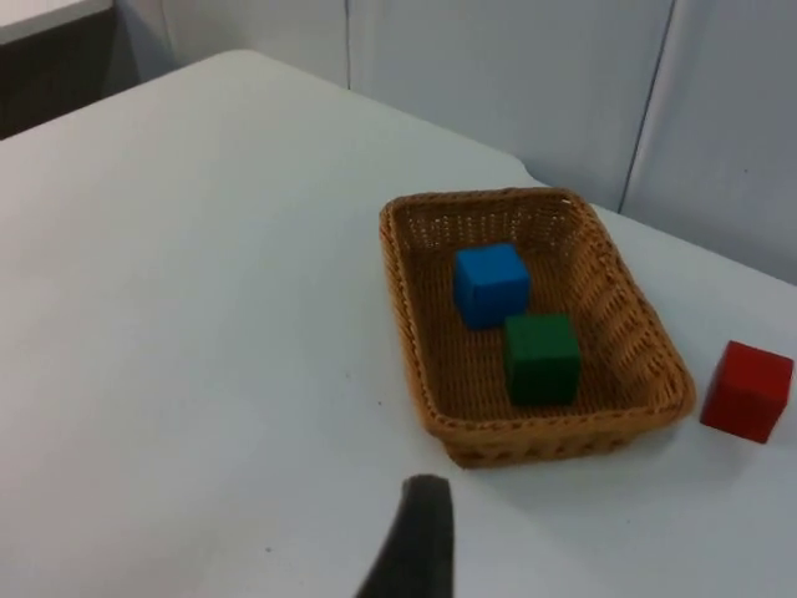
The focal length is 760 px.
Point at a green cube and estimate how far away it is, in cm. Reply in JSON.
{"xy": [541, 343], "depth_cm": 55.9}
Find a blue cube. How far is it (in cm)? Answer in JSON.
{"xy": [491, 274], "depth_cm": 62.0}
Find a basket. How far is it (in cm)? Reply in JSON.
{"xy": [638, 386], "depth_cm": 57.1}
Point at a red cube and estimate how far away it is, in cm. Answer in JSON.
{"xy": [749, 393], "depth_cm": 54.8}
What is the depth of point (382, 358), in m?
0.64
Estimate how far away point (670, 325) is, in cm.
66.9
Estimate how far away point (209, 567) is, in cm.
49.3
